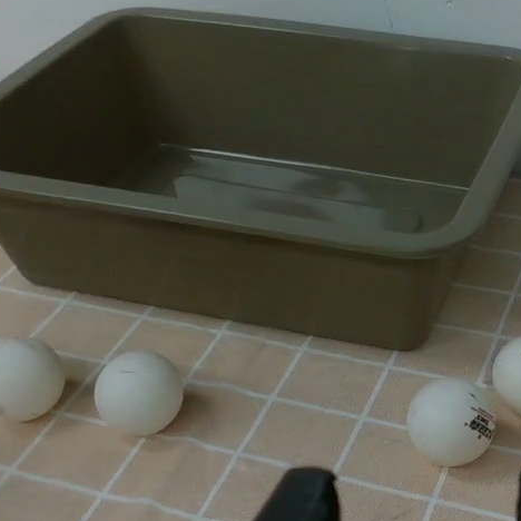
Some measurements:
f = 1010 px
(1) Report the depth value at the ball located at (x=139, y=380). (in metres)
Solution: 0.470 m or so.
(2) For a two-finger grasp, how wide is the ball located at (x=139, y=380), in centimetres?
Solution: Maybe 4.0 cm.
